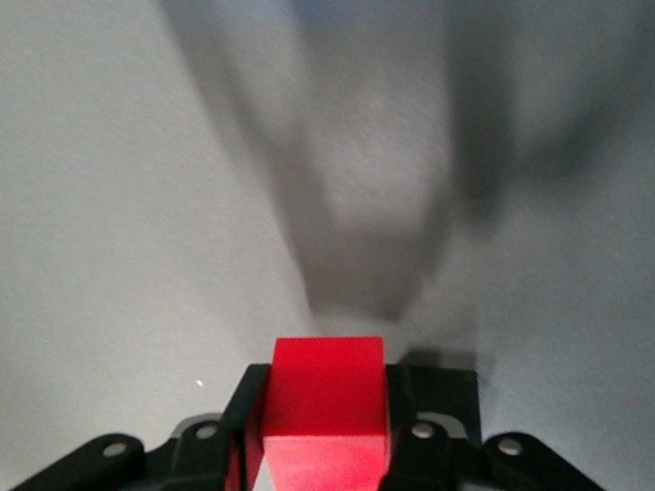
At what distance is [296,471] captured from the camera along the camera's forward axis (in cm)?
14.1

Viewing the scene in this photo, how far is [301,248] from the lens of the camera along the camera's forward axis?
171 mm

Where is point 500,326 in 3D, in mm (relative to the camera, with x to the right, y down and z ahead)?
(64, 30, 182)

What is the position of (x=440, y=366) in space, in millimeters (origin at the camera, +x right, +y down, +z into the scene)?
(46, 49, 203)

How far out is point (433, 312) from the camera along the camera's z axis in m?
0.18

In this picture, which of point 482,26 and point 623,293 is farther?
point 623,293

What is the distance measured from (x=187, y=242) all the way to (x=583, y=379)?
0.16 meters

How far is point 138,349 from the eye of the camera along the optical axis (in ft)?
0.75

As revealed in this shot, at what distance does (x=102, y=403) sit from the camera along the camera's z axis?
268mm

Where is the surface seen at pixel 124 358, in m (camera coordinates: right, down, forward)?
(-0.094, 0.052, 0.236)

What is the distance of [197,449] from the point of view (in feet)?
0.37

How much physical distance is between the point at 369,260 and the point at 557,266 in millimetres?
62

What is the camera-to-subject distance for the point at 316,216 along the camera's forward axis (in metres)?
0.16

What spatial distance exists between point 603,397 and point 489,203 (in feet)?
0.37

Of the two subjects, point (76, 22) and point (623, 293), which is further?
point (623, 293)

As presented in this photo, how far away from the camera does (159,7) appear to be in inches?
4.82

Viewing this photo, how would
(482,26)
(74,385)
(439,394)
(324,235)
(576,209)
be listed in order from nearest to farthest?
(482,26), (576,209), (324,235), (439,394), (74,385)

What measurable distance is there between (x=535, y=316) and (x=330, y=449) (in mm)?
89

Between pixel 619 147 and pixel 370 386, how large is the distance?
0.10 meters

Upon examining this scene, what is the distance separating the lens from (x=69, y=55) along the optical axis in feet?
0.44

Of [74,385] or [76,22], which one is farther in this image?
[74,385]

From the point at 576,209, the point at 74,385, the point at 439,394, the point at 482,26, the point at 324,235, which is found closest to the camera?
the point at 482,26

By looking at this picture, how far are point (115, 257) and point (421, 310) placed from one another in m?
0.12
